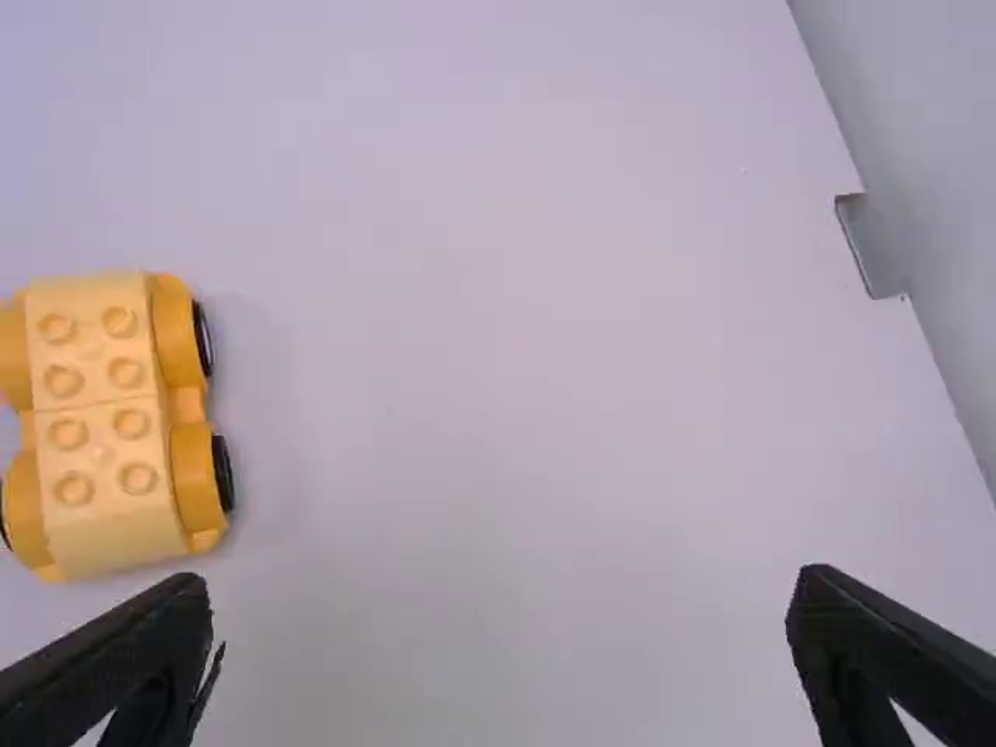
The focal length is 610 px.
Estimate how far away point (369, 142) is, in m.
0.268
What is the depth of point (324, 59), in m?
0.271
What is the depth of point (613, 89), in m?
0.321
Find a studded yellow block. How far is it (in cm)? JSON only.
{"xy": [112, 489], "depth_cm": 17.1}
